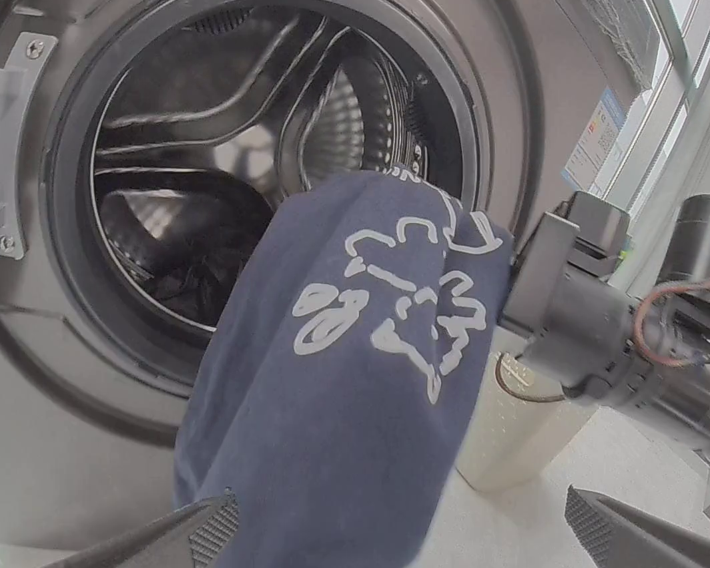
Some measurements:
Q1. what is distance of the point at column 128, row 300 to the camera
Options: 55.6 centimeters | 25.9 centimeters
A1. 25.9 centimeters

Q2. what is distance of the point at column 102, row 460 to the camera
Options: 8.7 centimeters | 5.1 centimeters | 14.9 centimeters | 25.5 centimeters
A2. 25.5 centimeters

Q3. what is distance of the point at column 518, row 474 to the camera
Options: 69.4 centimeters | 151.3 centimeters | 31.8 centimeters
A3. 69.4 centimeters

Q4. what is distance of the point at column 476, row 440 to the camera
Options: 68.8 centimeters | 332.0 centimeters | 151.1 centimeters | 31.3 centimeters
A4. 68.8 centimeters

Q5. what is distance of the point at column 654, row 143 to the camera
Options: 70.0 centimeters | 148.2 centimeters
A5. 148.2 centimeters

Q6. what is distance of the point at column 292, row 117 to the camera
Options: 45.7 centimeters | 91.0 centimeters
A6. 45.7 centimeters

